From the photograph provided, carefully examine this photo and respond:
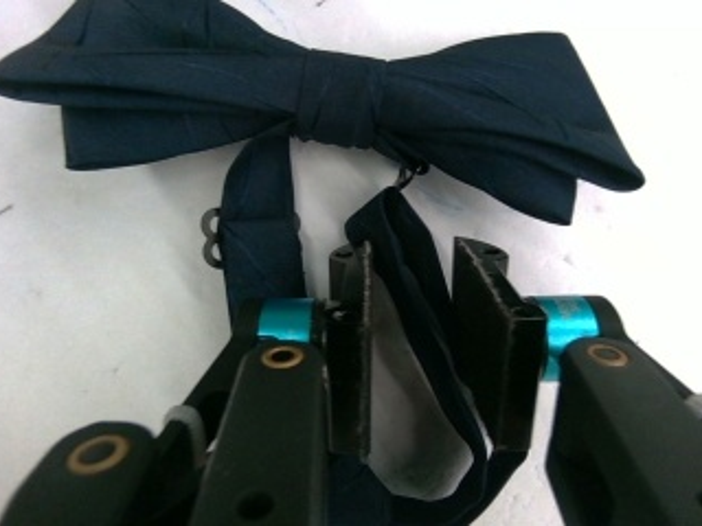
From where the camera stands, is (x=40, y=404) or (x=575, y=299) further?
(x=40, y=404)

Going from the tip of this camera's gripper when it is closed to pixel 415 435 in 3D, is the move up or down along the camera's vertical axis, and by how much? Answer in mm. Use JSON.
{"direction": "down", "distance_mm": 34}

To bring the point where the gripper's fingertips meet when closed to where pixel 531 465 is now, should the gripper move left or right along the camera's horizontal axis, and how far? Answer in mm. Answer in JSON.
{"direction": "right", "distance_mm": 30}

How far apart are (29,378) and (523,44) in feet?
0.43

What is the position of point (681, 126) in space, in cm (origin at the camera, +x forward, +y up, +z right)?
(12.7, 3.8, 9.0)

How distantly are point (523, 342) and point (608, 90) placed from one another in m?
0.09

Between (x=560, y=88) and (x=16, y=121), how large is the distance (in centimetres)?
12.0

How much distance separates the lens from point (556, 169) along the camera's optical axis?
92 mm

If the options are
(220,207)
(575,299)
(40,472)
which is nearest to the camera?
(40,472)

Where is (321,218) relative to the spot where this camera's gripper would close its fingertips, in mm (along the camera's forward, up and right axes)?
(1, 17, -19)

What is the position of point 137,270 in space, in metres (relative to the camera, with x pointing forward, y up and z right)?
(0.108, -0.002, -0.048)

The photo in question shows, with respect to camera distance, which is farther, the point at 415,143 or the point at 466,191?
the point at 466,191

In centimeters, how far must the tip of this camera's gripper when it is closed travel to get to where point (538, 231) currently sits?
3.9

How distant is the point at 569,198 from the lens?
3.72 inches

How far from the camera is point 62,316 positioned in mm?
105

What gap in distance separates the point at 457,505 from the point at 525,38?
0.10m

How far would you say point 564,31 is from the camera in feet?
0.41

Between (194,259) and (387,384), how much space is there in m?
0.05

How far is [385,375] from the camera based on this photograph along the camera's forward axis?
0.364 ft

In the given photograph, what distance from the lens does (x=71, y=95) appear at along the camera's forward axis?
0.08 meters

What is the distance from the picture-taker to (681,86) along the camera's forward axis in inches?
5.04

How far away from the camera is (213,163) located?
112mm

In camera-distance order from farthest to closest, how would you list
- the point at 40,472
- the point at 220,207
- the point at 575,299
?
the point at 220,207
the point at 575,299
the point at 40,472

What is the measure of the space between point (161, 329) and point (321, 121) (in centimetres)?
5.7

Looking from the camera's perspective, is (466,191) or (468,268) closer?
(468,268)

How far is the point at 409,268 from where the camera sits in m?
0.09

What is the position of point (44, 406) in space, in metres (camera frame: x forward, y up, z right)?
(0.103, -0.031, -0.065)
